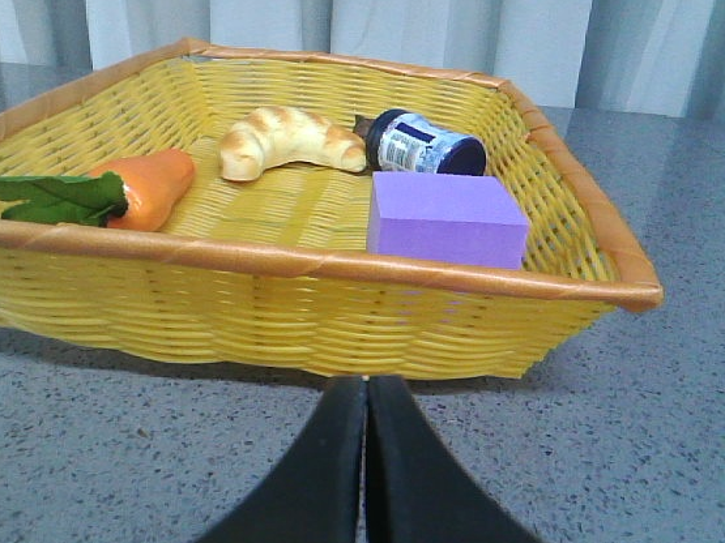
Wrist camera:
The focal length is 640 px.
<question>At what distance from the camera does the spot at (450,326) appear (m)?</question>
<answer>0.237m</answer>
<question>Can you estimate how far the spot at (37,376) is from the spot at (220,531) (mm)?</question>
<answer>228mm</answer>
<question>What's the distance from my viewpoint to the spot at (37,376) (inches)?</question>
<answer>10.4in</answer>
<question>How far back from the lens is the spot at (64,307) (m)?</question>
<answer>0.238m</answer>
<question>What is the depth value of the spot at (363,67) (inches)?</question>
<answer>21.4in</answer>
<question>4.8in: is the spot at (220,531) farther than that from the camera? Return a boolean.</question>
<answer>false</answer>
